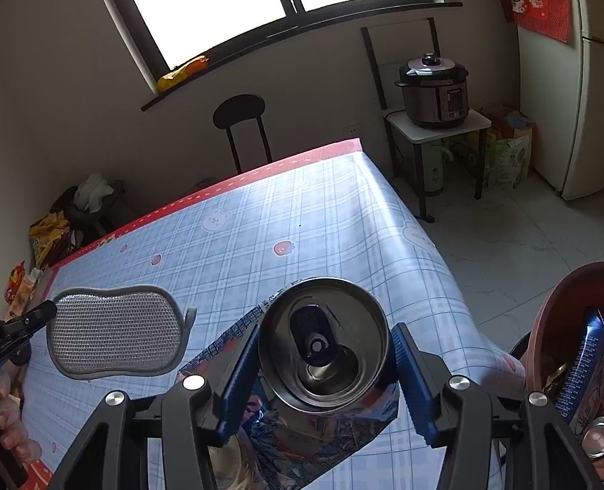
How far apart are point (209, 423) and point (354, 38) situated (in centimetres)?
137.9

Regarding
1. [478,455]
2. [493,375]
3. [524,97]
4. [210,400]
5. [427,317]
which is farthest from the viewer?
[524,97]

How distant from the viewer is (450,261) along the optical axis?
106.7 centimetres

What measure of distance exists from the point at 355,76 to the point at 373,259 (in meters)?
1.18

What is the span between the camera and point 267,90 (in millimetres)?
1149

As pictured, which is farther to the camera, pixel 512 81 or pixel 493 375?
pixel 512 81

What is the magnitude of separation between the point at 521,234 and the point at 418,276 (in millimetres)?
1162

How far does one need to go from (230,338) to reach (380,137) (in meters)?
1.46

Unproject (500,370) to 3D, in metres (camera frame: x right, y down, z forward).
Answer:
(0.156, 0.099, 0.167)

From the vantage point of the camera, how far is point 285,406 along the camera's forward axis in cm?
11.1

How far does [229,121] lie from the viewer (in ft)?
3.55

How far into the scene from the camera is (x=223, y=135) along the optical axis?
126.9 cm

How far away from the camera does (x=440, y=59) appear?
0.84m

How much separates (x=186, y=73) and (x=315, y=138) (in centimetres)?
71.4

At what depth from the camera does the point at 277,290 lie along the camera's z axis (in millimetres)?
329

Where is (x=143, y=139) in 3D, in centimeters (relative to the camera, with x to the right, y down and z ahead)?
(-80.9, -53.2, 120.1)

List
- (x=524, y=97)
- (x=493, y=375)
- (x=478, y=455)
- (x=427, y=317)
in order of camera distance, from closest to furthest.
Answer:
(x=478, y=455) < (x=493, y=375) < (x=427, y=317) < (x=524, y=97)

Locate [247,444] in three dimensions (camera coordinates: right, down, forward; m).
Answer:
(-0.025, 0.085, 0.099)

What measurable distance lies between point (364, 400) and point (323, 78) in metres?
1.33

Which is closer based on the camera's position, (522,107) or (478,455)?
(478,455)

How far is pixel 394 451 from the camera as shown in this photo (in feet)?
0.52

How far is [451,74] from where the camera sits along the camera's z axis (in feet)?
2.60

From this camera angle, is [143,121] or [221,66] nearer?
[221,66]
